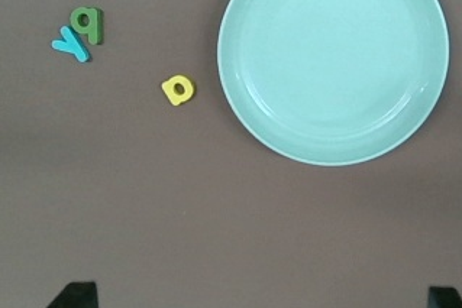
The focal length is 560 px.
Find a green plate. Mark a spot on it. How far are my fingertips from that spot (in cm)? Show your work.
Where the fingertips would meet: pixel (267, 298), depth ~ 16.4 cm
Green plate: pixel (335, 41), depth ~ 49.8 cm
Forward = object depth - fingertip depth = 49.8 - 16.4 = 33.4 cm
Right of the fingertips ~ 3.8 cm
Down from the fingertips ~ -10.7 cm
Straight-line distance = sqrt(forward**2 + right**2 + down**2) = sqrt(33.4**2 + 3.8**2 + (-10.7)**2) = 35.3 cm
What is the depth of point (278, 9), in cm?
49.1
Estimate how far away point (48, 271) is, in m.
0.562
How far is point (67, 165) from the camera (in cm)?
53.5
